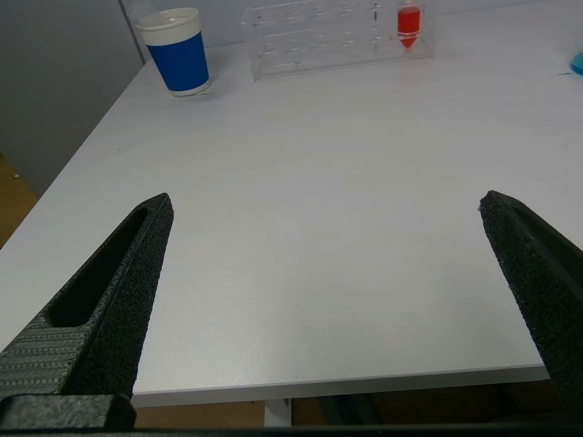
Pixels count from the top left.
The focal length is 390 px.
**Would you say the point at (96,318) sits under 20 centimetres away from the camera? Reply YES or NO.**
YES

**Would you say the point at (126,67) sits under 40 centimetres away from the camera? Reply YES or NO.**
NO

**Would you say the point at (378,375) sits under 43 centimetres away from the camera? Reply YES or NO.**
YES

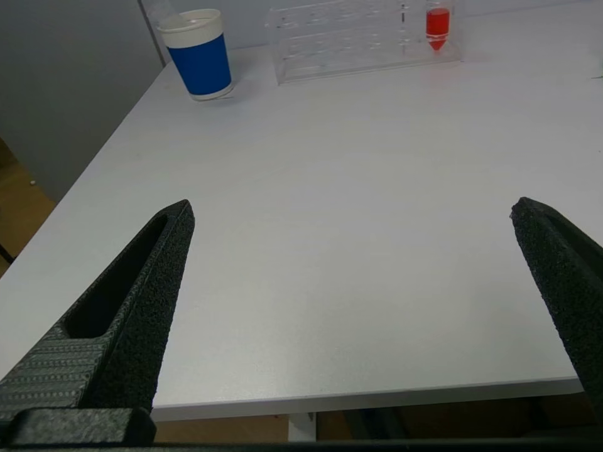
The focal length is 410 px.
**Would you say the point at (338,329) sits under 10 centimetres away from the camera? Reply YES or NO.**
NO

**Would you say the point at (445,248) sits under 20 centimetres away from the camera? Reply YES or NO.**
NO

**Would you say the point at (572,31) sits under 20 centimetres away from the camera? Reply YES or NO.**
NO

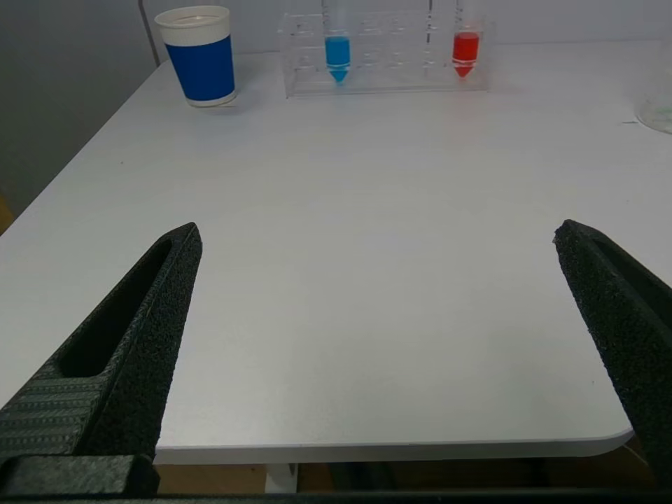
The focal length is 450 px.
**Would you say the point at (60,120) sits under 50 centimetres away from the camera? Reply YES or NO.**
NO

**Would you say the point at (442,435) sits under 50 centimetres away from the camera? Reply YES or NO.**
YES

**Would you say the point at (558,309) sits under 40 centimetres away from the camera? Reply YES or NO.**
YES

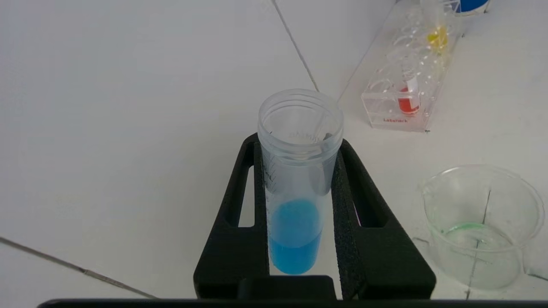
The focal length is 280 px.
**Would you say the point at (424,152) sits under 86 centimetres away from the camera? Reply YES or NO.**
YES

**Would you say the point at (392,246) sits under 6 centimetres away from the camera? Reply YES or NO.**
NO

**Would you say the point at (228,20) sits under 26 centimetres away from the camera? Reply YES or NO.**
NO

